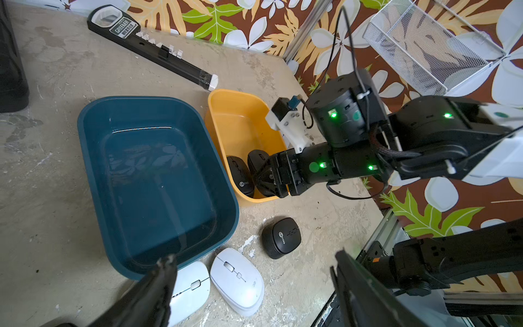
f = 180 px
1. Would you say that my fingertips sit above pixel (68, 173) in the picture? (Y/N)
N.
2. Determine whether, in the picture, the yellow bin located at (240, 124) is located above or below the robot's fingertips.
The yellow bin located at (240, 124) appears above the robot's fingertips in the picture.
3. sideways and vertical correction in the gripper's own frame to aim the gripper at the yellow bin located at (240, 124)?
It's 4.8 cm left and 4.6 cm down.
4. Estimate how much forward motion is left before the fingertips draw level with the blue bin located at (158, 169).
Around 20.9 cm forward.
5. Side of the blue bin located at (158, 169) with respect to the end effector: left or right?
Looks like left.
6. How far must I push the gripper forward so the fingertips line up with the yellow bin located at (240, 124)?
Something like 39.2 cm.
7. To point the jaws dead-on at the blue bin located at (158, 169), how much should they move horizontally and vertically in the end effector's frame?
It's 17.2 cm left and 6.6 cm down.
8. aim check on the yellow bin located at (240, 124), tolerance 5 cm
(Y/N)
N
